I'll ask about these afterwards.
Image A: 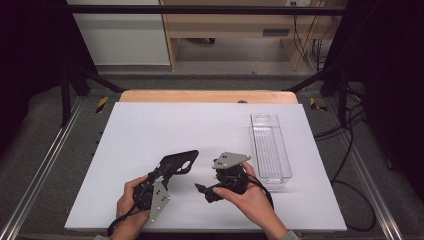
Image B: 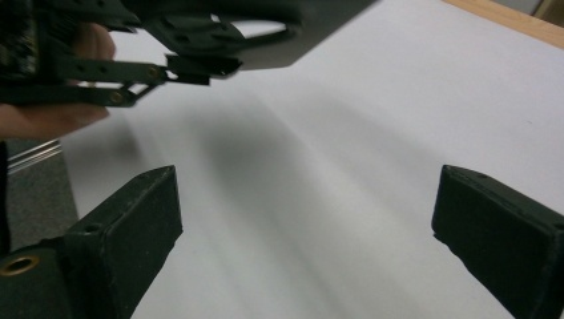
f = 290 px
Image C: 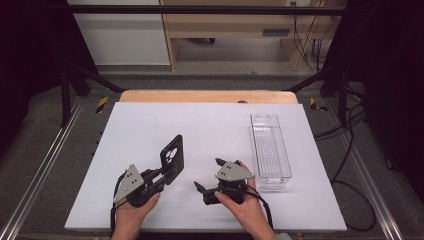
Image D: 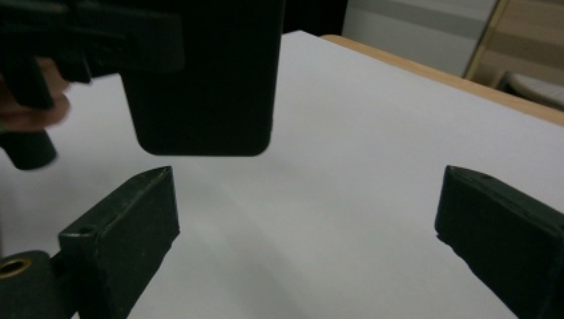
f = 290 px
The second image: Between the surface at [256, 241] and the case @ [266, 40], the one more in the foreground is the case @ [266, 40].
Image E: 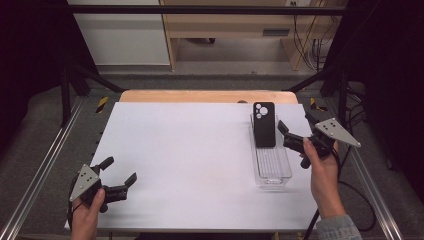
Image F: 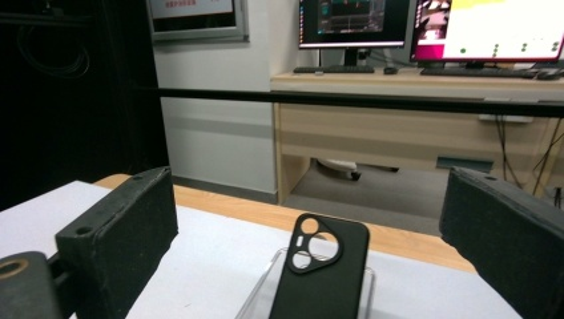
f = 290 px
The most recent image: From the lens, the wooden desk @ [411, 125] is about 130.7 cm away.
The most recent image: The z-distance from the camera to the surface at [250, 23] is 140.3 cm.
